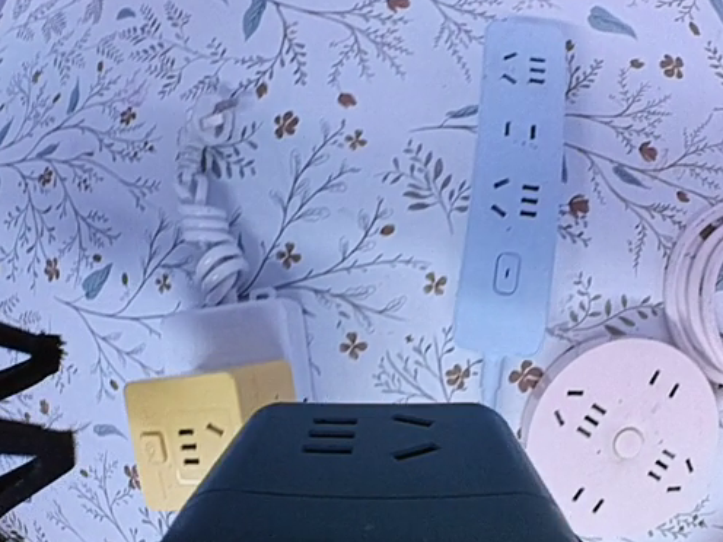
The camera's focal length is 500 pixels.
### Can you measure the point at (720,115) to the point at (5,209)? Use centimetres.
52.5

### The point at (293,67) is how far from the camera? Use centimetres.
29.0

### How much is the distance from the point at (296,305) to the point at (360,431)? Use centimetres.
18.4

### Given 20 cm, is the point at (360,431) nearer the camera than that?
Yes.

